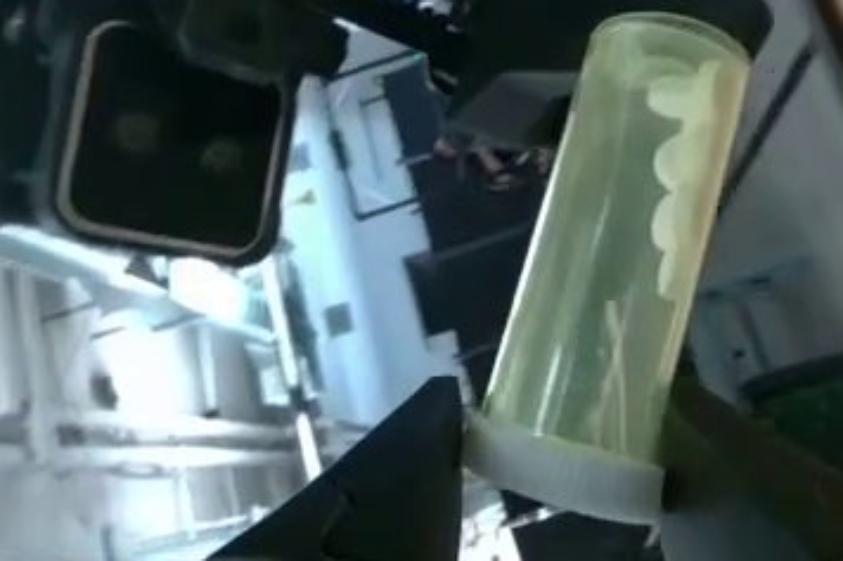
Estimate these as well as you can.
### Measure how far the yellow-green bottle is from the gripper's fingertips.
1.1 inches

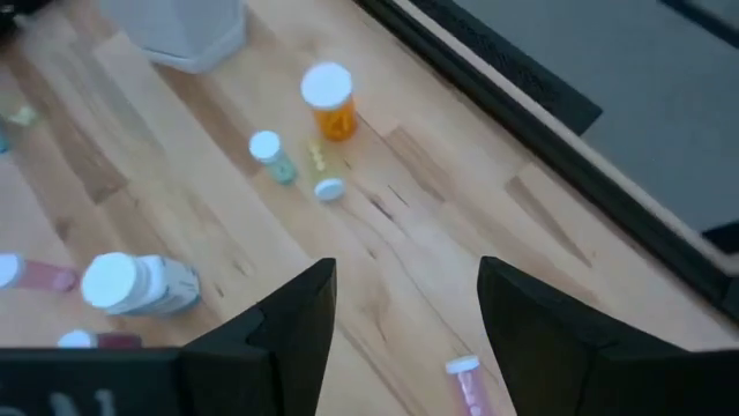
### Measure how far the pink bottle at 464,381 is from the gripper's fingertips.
9.3 inches

